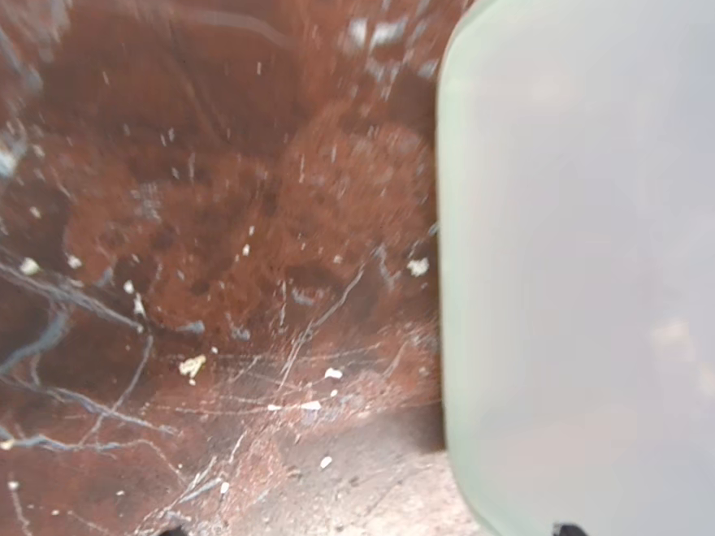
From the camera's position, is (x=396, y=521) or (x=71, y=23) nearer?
(x=71, y=23)

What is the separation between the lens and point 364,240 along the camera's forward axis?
175 mm

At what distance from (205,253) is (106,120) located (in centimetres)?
4.5

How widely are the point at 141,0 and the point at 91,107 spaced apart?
0.033m

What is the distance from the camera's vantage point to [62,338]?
0.155 meters

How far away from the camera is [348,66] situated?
172mm

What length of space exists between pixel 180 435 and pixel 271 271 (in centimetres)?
5.2

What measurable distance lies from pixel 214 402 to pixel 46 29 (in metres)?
0.109

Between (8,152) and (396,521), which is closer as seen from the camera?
(8,152)

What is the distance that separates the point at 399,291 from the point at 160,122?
3.44 inches

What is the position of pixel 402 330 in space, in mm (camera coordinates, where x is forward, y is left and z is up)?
(179, -15, -19)

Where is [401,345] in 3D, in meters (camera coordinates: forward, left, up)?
(0.179, -0.015, -0.023)

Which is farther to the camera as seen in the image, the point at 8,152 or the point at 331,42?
the point at 331,42

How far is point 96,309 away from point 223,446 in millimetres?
52

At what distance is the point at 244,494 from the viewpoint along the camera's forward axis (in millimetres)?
168

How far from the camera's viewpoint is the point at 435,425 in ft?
0.598

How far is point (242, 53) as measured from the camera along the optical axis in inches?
6.47

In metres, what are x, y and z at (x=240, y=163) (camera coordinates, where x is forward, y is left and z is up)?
(0.165, 0.035, 0.030)

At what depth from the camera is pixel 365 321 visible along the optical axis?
17.6 centimetres

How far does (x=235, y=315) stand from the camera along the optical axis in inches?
6.53

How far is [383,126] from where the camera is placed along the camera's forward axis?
0.175 m
